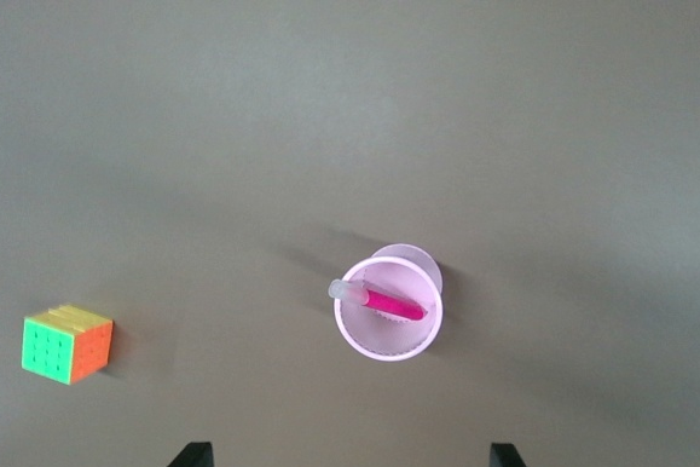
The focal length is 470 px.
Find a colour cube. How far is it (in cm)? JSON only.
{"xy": [65, 344], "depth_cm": 49.0}
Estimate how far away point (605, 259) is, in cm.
44.2
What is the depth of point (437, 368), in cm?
49.4
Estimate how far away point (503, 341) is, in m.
0.476
